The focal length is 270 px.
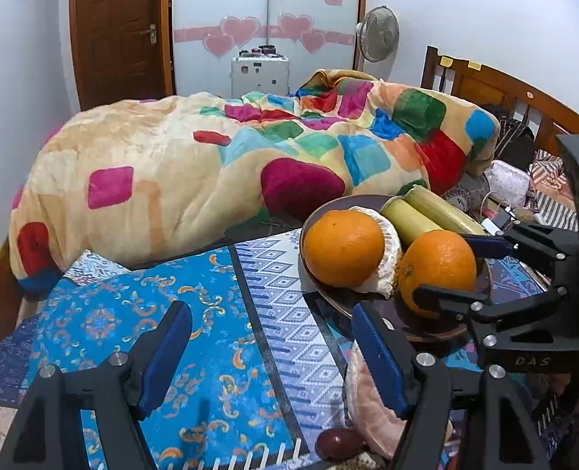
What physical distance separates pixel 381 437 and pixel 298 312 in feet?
0.379

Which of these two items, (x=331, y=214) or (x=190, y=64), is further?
(x=190, y=64)

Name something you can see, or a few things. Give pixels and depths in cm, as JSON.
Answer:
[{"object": "plate", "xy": [438, 336], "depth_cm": 16.3}]

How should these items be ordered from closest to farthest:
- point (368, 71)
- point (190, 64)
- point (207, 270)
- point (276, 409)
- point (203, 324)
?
point (276, 409), point (203, 324), point (207, 270), point (190, 64), point (368, 71)

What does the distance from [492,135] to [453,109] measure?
0.421 feet

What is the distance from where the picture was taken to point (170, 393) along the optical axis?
14.5 cm

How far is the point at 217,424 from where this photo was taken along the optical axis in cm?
13.3

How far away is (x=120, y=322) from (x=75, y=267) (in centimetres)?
17.3

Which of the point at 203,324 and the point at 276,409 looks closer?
the point at 276,409

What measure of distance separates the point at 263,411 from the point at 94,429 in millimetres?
122

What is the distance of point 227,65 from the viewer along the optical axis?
1.613 m

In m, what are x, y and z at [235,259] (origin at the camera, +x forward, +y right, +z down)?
(0.249, -0.051, 0.023)

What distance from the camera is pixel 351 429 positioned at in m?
0.124

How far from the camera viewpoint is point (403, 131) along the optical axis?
0.633 metres

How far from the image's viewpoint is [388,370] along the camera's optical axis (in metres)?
0.076

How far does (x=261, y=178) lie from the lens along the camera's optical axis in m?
0.406

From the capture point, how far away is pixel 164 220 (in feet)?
1.247

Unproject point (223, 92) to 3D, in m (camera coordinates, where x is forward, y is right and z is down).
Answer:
(1.728, -0.467, -1.039)
